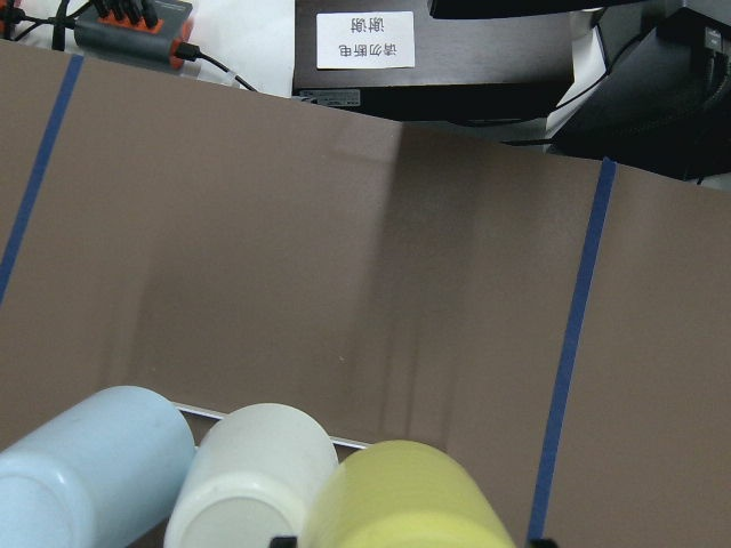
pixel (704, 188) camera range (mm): 377
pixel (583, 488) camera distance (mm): 351
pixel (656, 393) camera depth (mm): 359
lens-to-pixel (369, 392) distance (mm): 361
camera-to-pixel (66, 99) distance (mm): 394
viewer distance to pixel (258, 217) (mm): 379
